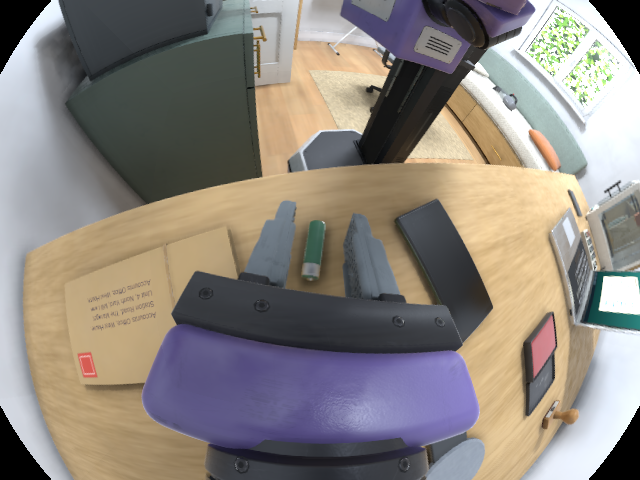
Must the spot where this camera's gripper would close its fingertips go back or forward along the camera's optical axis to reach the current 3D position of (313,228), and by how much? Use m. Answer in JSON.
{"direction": "forward", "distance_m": 0.027}

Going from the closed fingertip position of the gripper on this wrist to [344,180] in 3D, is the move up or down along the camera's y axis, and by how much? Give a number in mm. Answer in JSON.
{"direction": "up", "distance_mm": 50}

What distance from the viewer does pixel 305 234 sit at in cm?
19.1

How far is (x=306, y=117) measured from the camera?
1278 millimetres

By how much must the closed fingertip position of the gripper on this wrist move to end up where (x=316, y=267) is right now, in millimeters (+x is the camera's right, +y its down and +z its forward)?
(-4, 33, 16)

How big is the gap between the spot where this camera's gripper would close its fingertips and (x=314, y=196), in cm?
6.1

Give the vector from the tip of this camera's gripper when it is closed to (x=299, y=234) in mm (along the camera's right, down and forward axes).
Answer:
(-19, 6, 37)

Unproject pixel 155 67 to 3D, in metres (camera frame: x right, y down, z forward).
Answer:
(-0.323, -0.339, 0.239)

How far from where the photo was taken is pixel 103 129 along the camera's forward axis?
0.937 ft

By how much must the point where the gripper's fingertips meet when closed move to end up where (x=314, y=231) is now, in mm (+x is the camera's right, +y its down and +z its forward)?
(-5, 4, 26)

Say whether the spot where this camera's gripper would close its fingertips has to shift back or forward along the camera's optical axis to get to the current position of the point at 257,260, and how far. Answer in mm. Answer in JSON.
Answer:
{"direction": "back", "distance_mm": 65}

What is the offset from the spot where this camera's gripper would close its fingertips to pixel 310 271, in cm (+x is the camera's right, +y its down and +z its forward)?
(-0.8, 3.5, 1.3)

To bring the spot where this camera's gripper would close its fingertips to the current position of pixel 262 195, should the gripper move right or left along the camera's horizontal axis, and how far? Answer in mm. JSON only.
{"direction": "left", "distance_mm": 55}

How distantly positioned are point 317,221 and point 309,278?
0.158 ft

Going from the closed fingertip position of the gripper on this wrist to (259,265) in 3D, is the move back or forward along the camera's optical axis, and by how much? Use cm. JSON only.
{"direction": "back", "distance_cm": 6.7}

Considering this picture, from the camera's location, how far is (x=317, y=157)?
0.852 meters

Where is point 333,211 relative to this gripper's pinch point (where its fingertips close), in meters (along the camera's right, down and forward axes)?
(0.012, -0.016, 0.050)

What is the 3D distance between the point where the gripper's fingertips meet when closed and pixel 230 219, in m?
0.088

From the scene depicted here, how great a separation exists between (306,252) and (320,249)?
0.038 feet

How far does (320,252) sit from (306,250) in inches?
0.45
